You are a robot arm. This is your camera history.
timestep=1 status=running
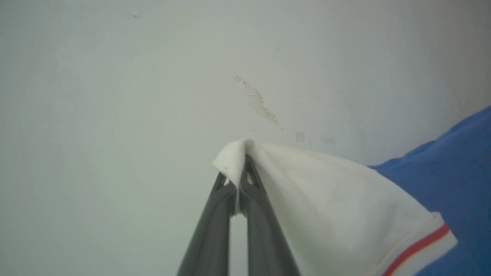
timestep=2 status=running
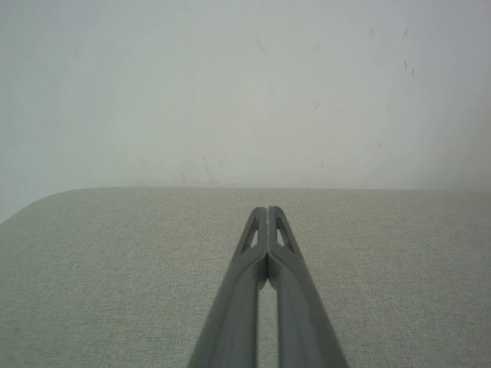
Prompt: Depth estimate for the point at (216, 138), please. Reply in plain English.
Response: Estimated at 55.4 centimeters.

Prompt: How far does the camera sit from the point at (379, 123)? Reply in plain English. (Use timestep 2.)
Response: About 50.7 centimeters from the camera.

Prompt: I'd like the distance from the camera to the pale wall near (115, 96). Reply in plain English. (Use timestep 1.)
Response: The pale wall near (115, 96) sits about 22.2 centimeters away.

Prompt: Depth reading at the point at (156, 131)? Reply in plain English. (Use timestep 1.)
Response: Roughly 23.5 centimeters.

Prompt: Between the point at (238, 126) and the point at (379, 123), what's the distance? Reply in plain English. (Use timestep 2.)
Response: About 30.1 centimeters, straight-line.

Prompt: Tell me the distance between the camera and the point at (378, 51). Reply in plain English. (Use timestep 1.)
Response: Around 30.5 centimeters.

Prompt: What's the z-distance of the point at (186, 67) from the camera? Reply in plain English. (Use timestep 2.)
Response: The camera is 48.3 centimeters from the point at (186, 67).

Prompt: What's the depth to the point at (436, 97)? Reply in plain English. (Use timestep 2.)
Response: It's 46.8 centimeters away.

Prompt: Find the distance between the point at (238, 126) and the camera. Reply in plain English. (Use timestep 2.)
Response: The depth is 53.7 centimeters.

